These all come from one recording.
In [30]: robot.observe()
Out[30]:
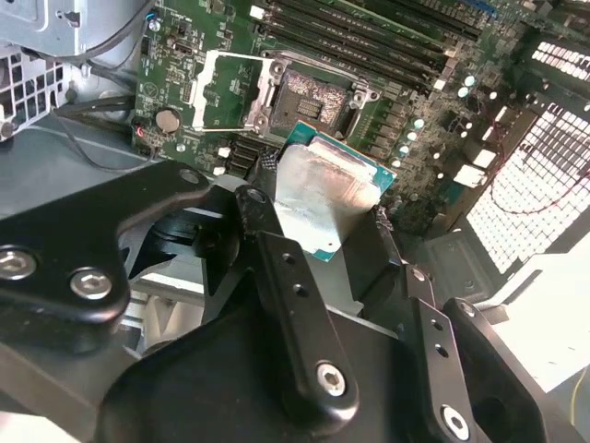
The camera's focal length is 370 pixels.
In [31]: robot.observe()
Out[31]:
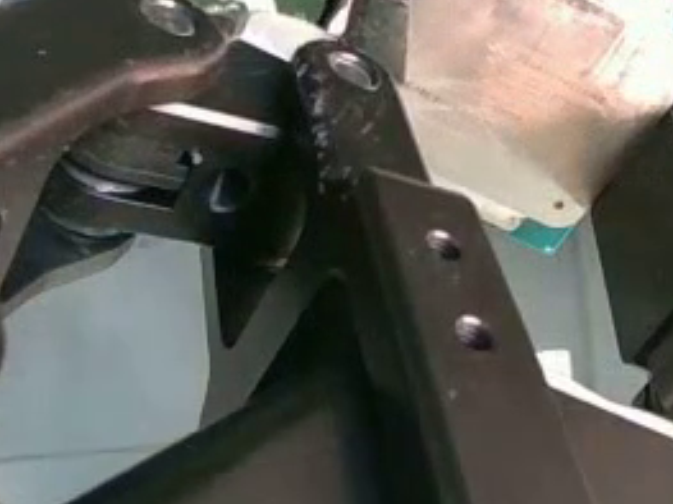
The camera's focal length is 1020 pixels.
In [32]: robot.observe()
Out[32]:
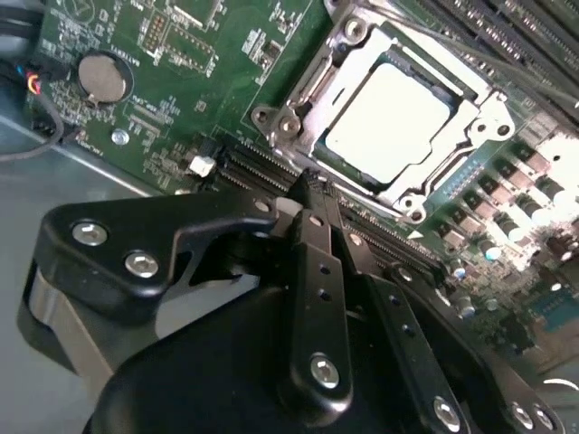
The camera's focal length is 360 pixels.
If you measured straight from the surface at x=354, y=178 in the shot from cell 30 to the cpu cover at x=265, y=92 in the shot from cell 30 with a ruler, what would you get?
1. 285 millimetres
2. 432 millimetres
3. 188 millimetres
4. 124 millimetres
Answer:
3.
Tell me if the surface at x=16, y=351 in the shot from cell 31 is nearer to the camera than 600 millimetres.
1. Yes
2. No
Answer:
1.
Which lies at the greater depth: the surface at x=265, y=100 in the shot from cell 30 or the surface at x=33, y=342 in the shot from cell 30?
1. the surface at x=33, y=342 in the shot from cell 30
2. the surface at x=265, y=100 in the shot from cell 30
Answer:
2.
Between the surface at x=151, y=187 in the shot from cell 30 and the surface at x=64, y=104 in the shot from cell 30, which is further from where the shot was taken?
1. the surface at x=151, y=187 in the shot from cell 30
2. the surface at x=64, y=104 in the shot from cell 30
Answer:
2.
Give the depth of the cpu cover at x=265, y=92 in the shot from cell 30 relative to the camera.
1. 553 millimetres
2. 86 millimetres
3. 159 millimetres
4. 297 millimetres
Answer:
4.
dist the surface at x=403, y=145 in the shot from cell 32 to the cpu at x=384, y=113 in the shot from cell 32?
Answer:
18 millimetres
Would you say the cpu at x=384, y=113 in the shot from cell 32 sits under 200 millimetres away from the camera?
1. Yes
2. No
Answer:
1.
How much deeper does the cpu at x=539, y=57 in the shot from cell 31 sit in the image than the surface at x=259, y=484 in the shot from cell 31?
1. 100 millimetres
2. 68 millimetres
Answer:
2.
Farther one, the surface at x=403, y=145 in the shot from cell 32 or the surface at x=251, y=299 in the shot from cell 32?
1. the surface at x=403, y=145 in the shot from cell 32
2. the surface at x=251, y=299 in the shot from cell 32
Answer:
1.
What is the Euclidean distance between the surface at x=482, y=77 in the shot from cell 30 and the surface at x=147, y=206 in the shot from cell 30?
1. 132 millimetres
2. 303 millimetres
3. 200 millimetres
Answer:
2.
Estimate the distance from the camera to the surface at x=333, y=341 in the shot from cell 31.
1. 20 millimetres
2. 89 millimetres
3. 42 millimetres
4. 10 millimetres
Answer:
2.
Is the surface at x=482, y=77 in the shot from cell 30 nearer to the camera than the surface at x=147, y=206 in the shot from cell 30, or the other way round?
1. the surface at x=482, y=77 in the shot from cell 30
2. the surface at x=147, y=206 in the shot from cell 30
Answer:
2.
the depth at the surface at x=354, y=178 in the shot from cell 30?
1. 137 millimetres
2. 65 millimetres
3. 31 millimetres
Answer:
1.
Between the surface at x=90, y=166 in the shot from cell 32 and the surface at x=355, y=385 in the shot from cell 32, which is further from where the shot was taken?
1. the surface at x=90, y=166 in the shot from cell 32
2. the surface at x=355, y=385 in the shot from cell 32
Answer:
1.
